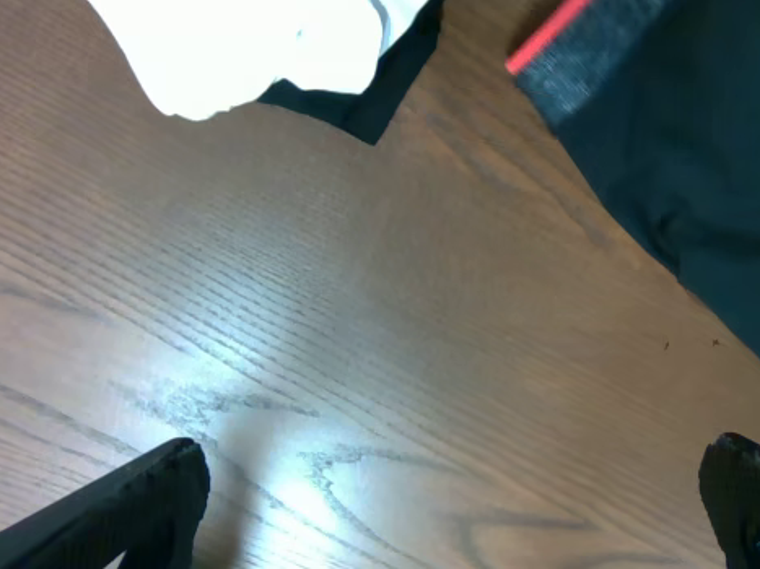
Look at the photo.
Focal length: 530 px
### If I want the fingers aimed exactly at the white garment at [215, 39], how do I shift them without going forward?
11.5 centimeters left, 6.4 centimeters up.

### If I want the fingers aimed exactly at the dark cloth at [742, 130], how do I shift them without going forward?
19.2 centimeters right, 0.5 centimeters up.

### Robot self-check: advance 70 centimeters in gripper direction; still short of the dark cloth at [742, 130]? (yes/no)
No.

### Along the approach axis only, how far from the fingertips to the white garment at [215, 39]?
20.2 centimeters.

